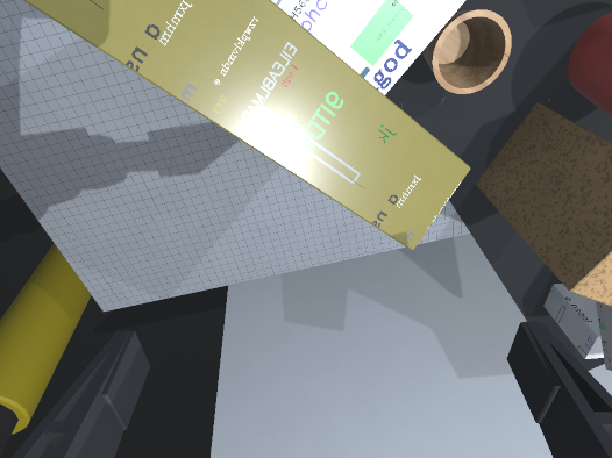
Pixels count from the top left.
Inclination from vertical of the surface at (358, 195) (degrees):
71
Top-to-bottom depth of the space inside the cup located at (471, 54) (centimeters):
4
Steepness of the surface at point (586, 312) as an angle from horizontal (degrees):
90
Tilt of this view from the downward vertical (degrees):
36
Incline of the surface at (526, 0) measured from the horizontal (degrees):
0
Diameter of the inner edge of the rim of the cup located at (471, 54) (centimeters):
4
